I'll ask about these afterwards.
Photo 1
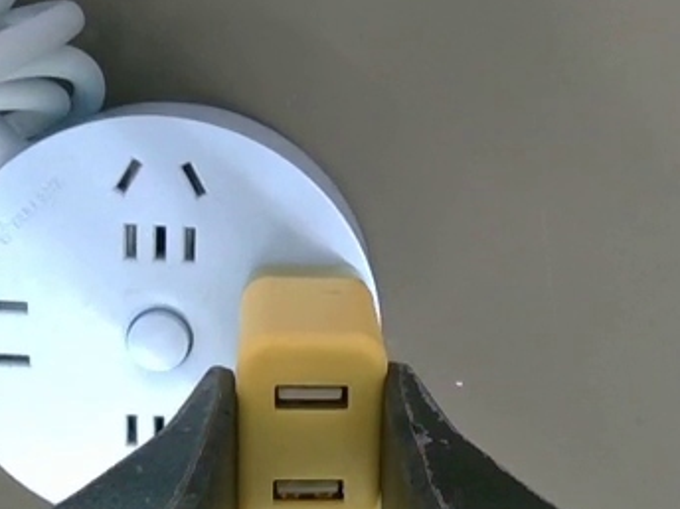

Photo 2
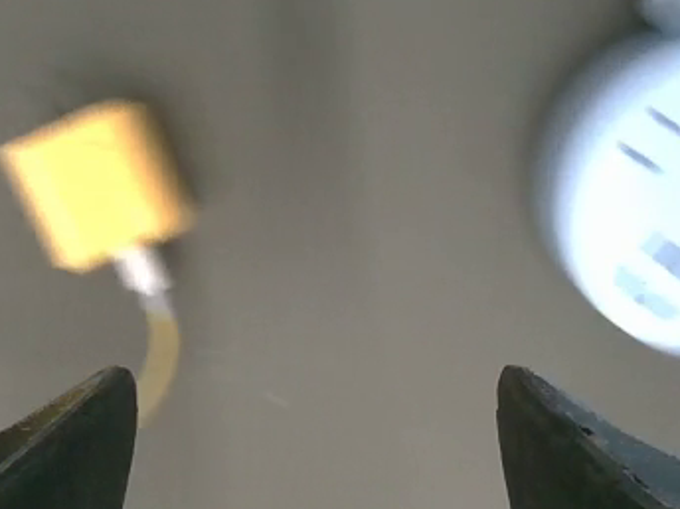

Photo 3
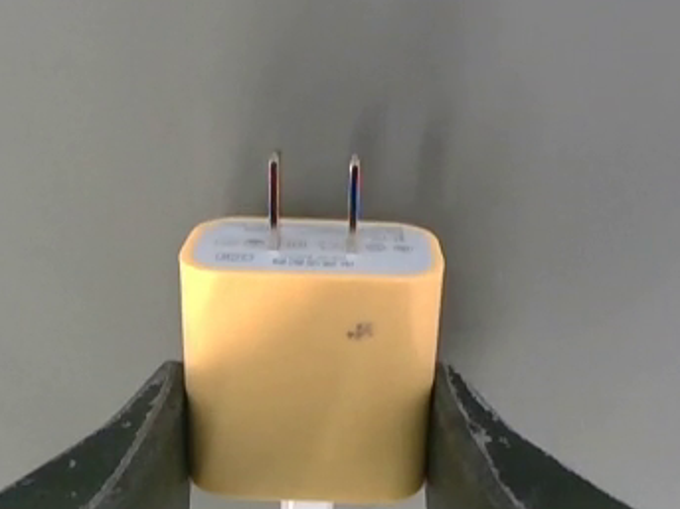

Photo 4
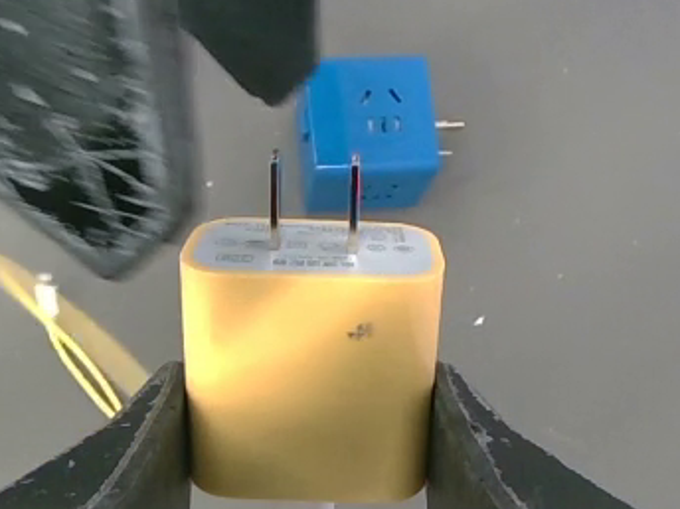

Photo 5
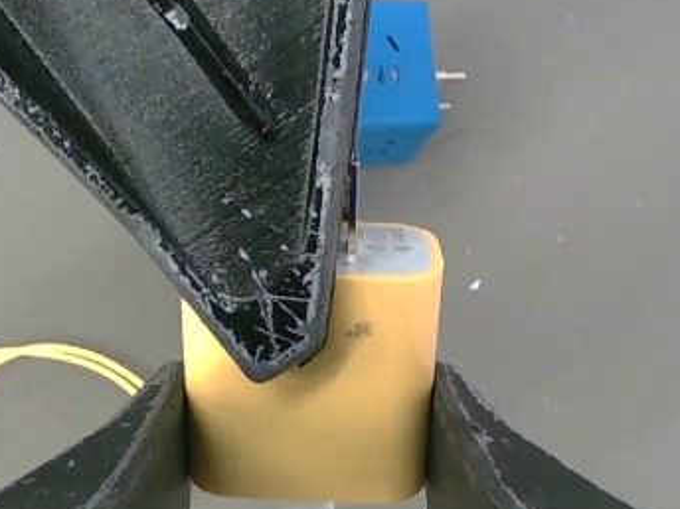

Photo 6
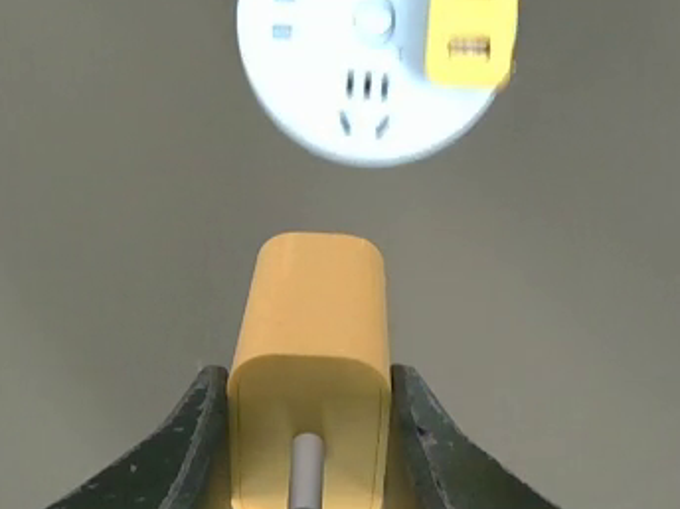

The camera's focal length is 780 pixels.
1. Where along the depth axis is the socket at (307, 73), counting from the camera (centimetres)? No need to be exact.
~28 cm
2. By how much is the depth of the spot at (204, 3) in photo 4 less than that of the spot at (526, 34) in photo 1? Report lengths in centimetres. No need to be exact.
5 cm
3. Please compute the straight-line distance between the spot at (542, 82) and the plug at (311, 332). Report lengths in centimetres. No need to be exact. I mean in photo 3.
~7 cm
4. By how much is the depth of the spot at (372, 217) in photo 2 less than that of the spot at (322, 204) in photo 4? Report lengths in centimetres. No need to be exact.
12 cm
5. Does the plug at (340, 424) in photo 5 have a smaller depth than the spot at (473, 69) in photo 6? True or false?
true
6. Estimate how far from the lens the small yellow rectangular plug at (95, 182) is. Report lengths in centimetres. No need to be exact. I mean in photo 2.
~24 cm
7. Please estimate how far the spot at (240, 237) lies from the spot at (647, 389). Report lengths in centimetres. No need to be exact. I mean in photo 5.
~33 cm
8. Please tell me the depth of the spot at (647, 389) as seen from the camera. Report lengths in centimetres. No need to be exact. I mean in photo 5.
~39 cm
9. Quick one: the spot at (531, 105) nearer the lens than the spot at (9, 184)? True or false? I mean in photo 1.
false
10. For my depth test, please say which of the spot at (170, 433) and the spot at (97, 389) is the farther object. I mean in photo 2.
the spot at (170, 433)
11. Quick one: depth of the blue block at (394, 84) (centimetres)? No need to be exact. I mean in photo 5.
~33 cm
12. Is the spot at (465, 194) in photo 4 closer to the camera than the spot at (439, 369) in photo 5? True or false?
false
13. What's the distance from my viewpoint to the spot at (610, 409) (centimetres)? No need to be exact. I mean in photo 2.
~29 cm
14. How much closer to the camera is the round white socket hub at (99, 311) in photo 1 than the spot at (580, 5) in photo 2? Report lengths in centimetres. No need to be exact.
8 cm
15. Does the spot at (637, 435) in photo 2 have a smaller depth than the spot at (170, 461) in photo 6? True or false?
false
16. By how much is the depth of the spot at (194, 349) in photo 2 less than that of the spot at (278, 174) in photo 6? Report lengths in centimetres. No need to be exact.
4 cm
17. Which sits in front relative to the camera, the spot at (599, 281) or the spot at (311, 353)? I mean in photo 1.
the spot at (311, 353)
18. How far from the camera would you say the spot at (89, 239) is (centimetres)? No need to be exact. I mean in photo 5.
~36 cm
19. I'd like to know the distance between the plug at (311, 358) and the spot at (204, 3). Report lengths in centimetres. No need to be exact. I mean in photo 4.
~6 cm
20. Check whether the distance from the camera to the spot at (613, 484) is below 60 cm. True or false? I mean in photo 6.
true
